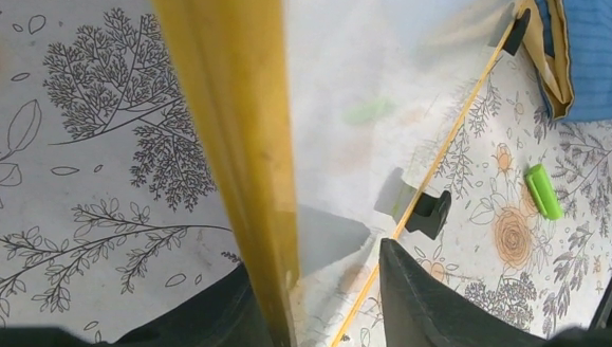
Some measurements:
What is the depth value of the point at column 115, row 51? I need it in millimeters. 192
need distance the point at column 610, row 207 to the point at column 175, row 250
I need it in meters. 0.364
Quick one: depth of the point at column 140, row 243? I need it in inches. 7.2
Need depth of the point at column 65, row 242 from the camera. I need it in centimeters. 17.0
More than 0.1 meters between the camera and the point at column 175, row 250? Yes
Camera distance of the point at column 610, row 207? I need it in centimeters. 37.0
